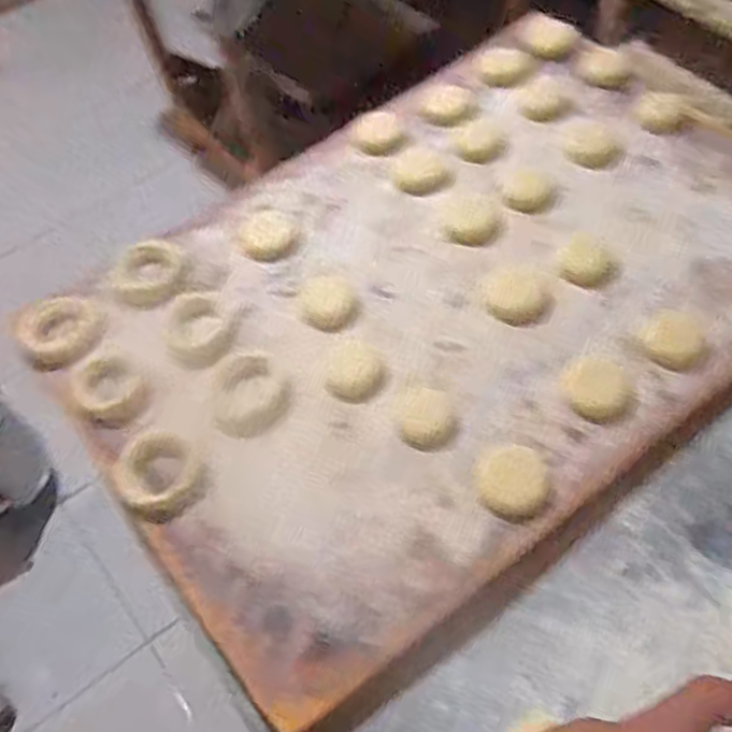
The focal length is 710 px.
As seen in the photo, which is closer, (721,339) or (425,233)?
(721,339)

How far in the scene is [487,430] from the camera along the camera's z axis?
51.3 cm

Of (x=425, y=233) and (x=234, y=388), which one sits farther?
(x=425, y=233)

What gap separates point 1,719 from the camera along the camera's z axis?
1364 millimetres

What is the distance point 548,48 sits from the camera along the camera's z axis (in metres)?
0.75

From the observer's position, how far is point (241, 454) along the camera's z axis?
53.6cm

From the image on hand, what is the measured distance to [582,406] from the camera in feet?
1.69

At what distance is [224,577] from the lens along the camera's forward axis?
486mm

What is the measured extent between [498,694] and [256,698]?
15.4 cm

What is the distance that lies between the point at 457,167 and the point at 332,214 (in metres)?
0.12

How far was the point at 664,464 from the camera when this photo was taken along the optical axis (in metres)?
0.50

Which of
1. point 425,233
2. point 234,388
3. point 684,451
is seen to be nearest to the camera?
point 684,451

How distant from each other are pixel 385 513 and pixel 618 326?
0.24m

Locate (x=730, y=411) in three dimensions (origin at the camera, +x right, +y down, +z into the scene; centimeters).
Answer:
(27.9, 3.4, 51.4)

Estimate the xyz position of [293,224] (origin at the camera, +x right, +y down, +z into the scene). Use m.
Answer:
(-0.063, -0.126, 0.662)

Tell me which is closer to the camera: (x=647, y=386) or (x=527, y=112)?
(x=647, y=386)

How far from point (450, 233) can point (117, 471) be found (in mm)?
335

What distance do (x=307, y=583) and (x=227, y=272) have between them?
29.0cm

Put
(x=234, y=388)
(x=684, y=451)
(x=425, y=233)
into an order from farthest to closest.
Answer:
(x=425, y=233)
(x=234, y=388)
(x=684, y=451)

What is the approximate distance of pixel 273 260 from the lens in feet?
2.10

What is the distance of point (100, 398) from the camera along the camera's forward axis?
1.878 feet

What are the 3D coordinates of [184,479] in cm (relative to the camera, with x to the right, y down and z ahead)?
(-13.1, 8.4, 52.6)

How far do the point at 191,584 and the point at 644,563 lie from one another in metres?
0.31
